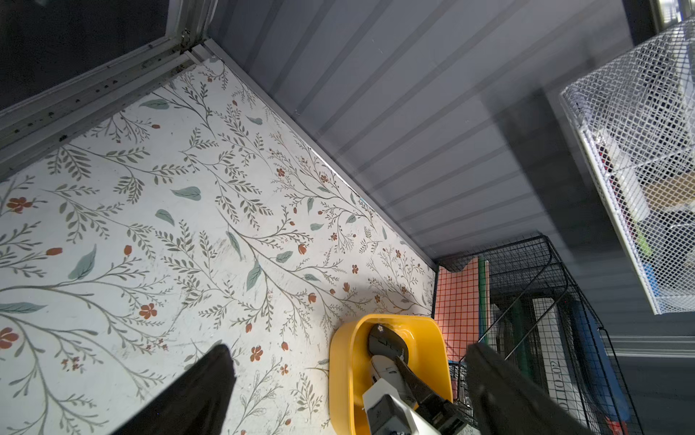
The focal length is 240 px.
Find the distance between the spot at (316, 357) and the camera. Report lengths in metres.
~0.358 m
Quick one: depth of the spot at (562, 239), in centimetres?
~50.9 cm
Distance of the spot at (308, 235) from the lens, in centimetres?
~41.6 cm
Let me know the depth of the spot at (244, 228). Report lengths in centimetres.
~34.5 cm
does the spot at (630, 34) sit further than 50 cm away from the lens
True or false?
false
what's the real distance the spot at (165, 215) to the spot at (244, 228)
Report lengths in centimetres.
~9.2 cm
